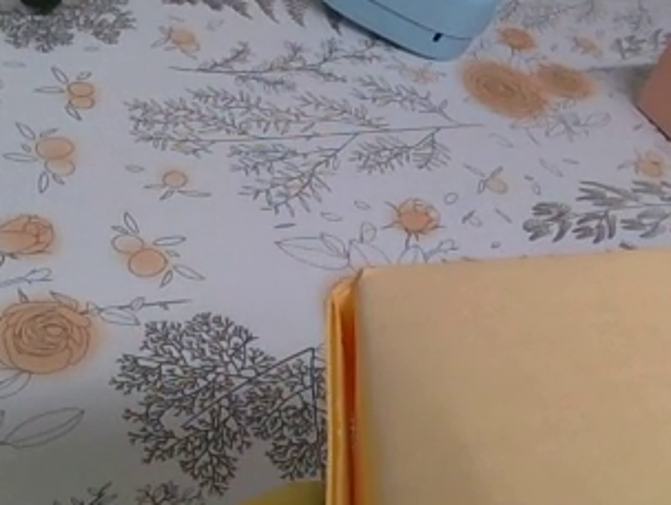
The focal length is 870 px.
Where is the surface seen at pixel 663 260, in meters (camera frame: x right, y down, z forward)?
(0.030, 0.001, 0.080)

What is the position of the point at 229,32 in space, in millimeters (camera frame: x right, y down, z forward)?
(-48, -100, 386)

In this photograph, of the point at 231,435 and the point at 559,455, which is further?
the point at 231,435

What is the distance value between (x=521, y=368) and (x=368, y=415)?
0.042ft

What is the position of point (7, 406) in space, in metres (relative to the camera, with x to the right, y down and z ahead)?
(-0.086, 0.040, 0.230)

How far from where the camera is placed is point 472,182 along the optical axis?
1.155 feet

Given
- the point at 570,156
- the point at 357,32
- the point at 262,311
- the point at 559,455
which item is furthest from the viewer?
the point at 357,32

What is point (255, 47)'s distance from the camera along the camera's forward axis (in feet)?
1.26

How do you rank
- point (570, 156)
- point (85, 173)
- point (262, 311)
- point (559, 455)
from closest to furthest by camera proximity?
1. point (559, 455)
2. point (262, 311)
3. point (85, 173)
4. point (570, 156)

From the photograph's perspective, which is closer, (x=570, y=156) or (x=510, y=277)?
(x=510, y=277)

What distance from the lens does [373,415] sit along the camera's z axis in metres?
0.07

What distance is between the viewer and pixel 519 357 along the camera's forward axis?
0.233 ft

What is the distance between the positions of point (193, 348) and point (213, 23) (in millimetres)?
185

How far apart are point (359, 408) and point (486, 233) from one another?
0.27 metres

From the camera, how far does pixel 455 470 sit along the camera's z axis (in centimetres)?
6.3

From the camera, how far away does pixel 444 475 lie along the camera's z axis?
62 mm

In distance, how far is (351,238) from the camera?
310 millimetres

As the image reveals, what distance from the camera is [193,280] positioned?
10.93 inches

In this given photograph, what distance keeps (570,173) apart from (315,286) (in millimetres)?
147

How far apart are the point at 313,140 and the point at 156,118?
2.45 inches

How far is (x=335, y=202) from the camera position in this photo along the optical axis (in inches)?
12.68

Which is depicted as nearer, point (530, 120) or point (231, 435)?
point (231, 435)
